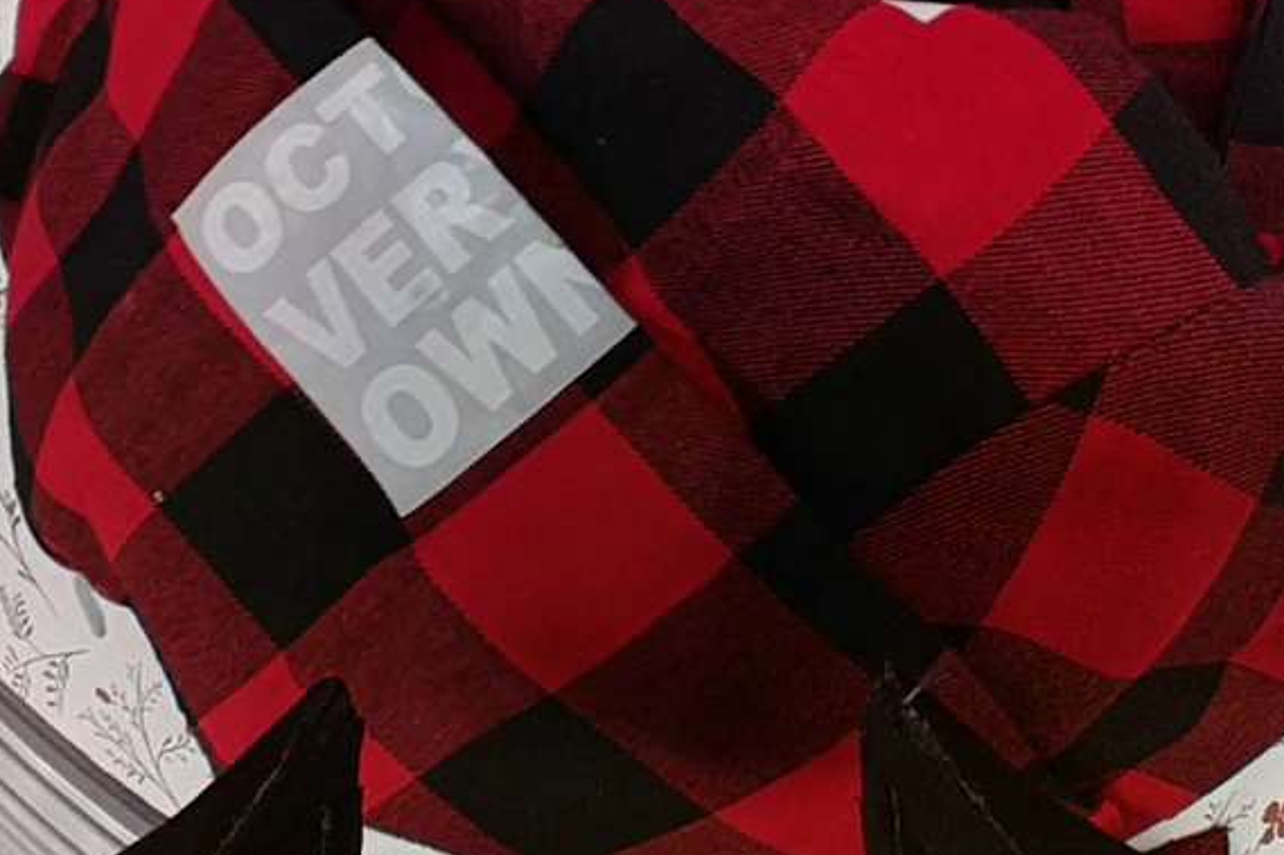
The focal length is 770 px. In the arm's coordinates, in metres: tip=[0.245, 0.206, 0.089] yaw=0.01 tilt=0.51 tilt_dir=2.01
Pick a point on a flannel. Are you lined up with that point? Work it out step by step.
Flannel: at (908, 91)
Where the gripper would land: (638, 659)
Offset right in the picture ≈ 0.043 m
Offset up in the picture ≈ 0.086 m
Picture right, in the arm's axes = (cos(yaw), sin(yaw)) = (cos(0.01), sin(0.01)) = (1.000, 0.010)
Picture up, in the arm's axes = (-sin(yaw), cos(yaw)) = (-0.010, 1.000)
Move = offset right * picture right + offset up * picture up = 0.043 * (1.000, 0.010) + 0.086 * (-0.010, 1.000) = (0.042, 0.086) m
Target = tip + move = (0.245, 0.206) + (0.042, 0.086) = (0.287, 0.292) m
Length of the move = sqrt(0.042^2 + 0.086^2) = 0.096 m
Lined up (within 0.02 m)? 0.096 >= 0.02, so no
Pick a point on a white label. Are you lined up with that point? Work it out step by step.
White label: at (357, 231)
Where the gripper would land: (638, 659)
Offset right in the picture ≈ -0.046 m
Offset up in the picture ≈ 0.069 m
Picture right, in the arm's axes = (cos(yaw), sin(yaw)) = (cos(0.01), sin(0.01)) = (1.000, 0.010)
Picture up, in the arm's axes = (-sin(yaw), cos(yaw)) = (-0.010, 1.000)
Move = offset right * picture right + offset up * picture up = -0.046 * (1.000, 0.010) + 0.069 * (-0.010, 1.000) = (-0.047, 0.069) m
Target = tip + move = (0.245, 0.206) + (-0.047, 0.069) = (0.198, 0.275) m
Length of the move = sqrt((-0.047)^2 + 0.069^2) = 0.083 m
Lined up (within 0.02 m)? 0.083 >= 0.02, so no
